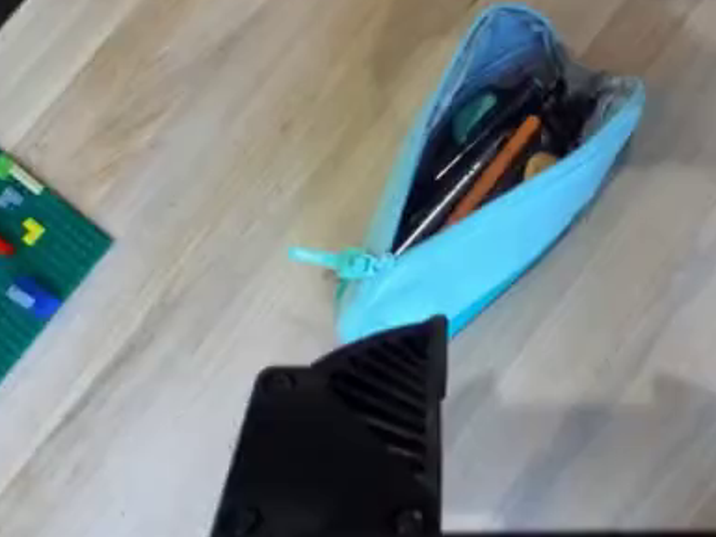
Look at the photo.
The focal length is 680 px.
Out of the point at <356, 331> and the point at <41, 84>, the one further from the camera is the point at <41, 84>.
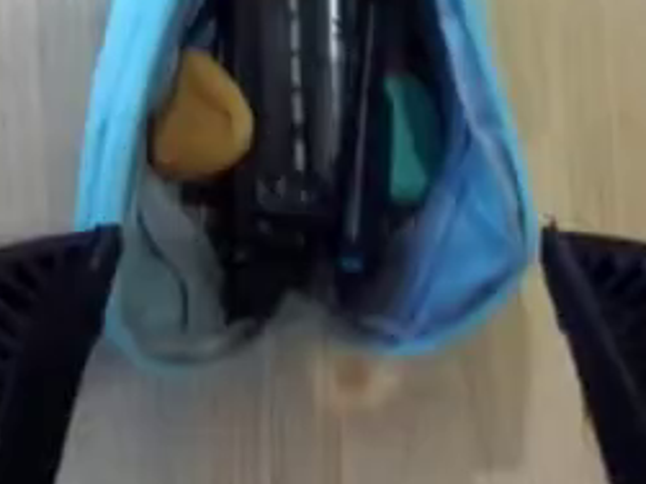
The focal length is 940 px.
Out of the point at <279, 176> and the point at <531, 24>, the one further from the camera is the point at <531, 24>.
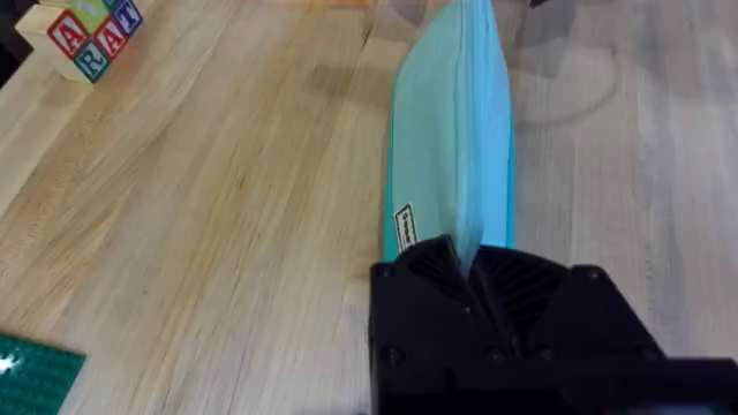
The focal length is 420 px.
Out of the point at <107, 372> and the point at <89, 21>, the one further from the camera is the point at <89, 21>.
